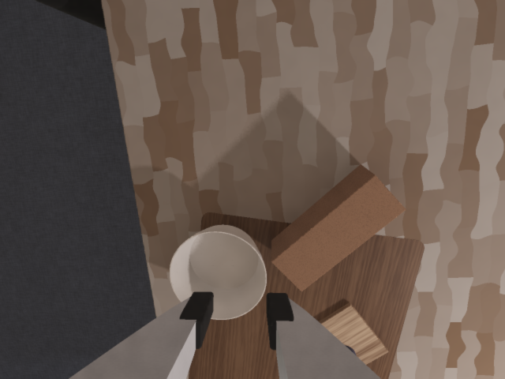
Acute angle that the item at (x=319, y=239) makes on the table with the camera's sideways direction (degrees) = 44
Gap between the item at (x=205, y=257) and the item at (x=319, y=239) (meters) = 0.012
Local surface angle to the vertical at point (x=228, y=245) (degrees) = 90
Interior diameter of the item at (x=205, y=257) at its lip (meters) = 0.139
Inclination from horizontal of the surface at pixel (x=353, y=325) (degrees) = 0
